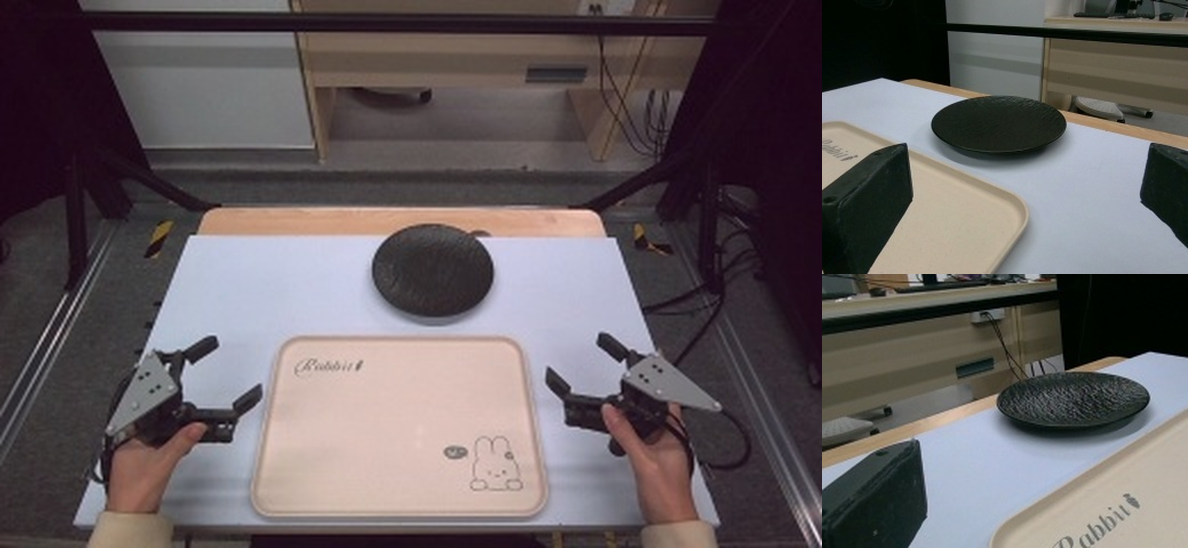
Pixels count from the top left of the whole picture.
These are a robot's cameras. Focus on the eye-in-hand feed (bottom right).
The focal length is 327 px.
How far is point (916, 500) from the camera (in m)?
0.087
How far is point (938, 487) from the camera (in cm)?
31.1
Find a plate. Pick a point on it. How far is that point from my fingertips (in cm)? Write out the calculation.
Where the fingertips would meet: at (1074, 450), depth ≈ 11.2 cm
Plate: at (1072, 399), depth ≈ 46.6 cm
Forward = object depth − fingertip depth = 46.6 − 11.2 = 35.4 cm
Right of the fingertips ≈ 3.1 cm
Down from the fingertips ≈ -5.1 cm
Total distance = √(forward² + right² + down²) = √(35.4² + 3.1² + (-5.1)²) = 35.9 cm
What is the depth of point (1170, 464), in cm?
31.7
